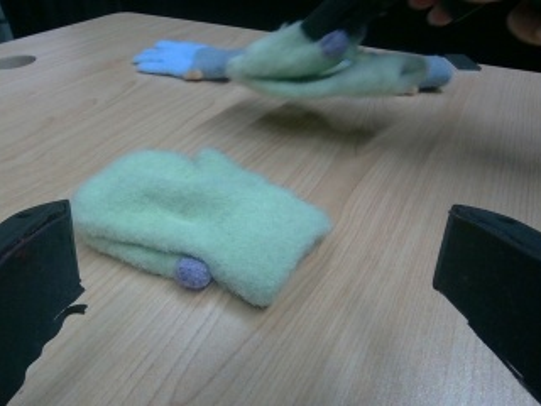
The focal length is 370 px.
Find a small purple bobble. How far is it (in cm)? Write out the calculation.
Position in the image: (193, 276)
Edge pixels: (176, 269), (210, 278)
Apparent size = sqrt((210 - 176)^2 + (278 - 269)^2) = 35 px
True size: about 1.5 cm
Distance = focal length * true size / apparent size = 370 * 1.5 / 35 = 15.9 cm
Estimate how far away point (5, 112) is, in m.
0.305
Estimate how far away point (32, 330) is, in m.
0.072
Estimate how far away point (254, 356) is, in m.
0.133
